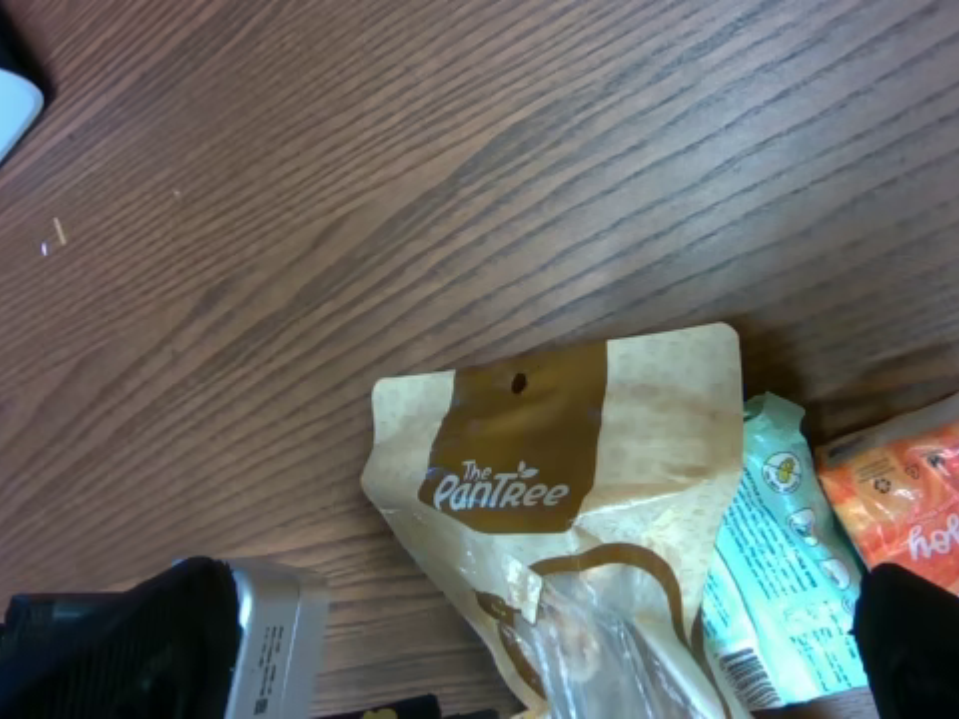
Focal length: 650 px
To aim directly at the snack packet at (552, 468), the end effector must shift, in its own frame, down.
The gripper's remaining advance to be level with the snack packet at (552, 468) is 0.097 metres.
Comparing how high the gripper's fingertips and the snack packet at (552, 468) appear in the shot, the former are lower.
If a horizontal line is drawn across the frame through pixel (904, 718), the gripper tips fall above it.
